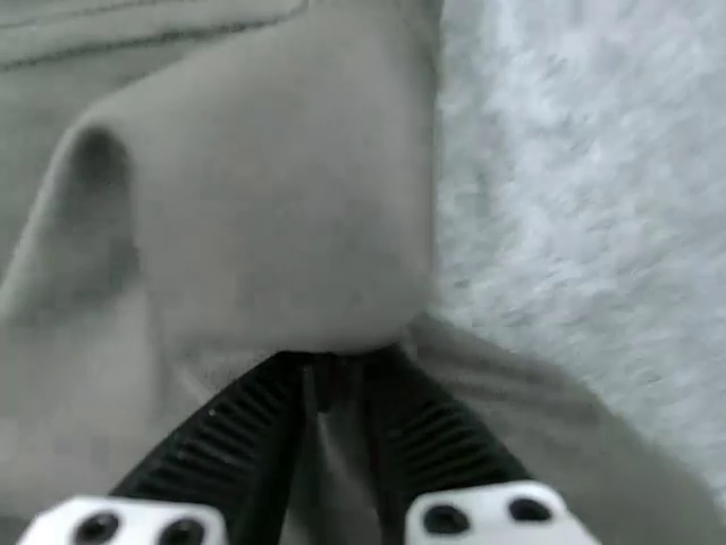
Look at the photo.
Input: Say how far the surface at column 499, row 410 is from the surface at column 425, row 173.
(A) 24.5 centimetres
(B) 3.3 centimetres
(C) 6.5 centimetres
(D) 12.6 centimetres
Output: (C) 6.5 centimetres
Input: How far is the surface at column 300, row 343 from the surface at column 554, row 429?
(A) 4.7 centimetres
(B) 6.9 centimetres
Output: (B) 6.9 centimetres
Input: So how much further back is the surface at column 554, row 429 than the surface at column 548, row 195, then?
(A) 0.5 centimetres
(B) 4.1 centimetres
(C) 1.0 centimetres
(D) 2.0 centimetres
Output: (D) 2.0 centimetres
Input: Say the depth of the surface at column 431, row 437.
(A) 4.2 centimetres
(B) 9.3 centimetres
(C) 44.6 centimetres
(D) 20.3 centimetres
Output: (B) 9.3 centimetres
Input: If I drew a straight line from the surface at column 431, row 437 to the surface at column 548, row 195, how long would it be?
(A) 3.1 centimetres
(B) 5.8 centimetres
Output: (B) 5.8 centimetres
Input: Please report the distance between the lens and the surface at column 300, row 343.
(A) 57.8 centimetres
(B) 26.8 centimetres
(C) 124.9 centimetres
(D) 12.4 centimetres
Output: (D) 12.4 centimetres
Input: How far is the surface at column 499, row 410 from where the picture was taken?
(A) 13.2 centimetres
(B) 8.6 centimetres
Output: (A) 13.2 centimetres
